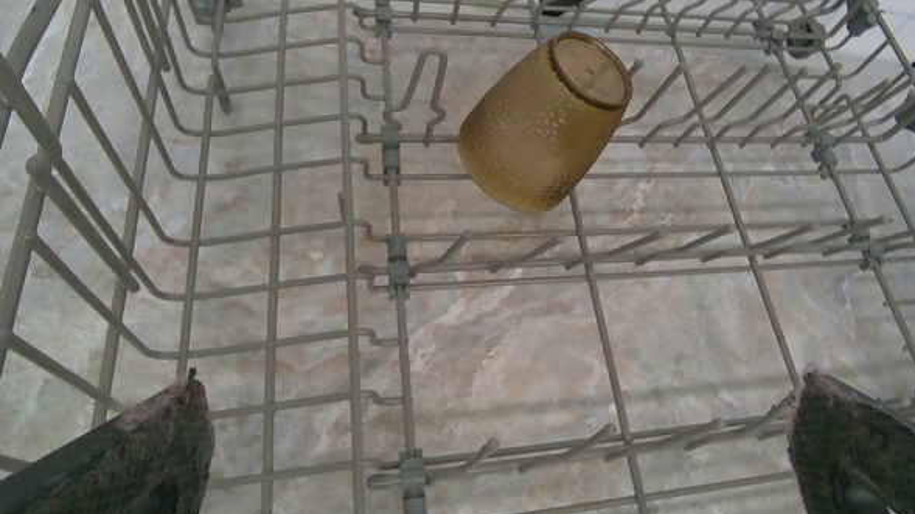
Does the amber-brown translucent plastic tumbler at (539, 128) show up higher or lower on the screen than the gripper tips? higher
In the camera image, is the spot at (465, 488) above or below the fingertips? below
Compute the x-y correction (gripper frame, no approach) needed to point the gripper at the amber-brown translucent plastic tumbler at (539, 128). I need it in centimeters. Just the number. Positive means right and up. [2.0, -3.5]
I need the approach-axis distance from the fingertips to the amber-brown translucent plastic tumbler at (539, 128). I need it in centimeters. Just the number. 21.8
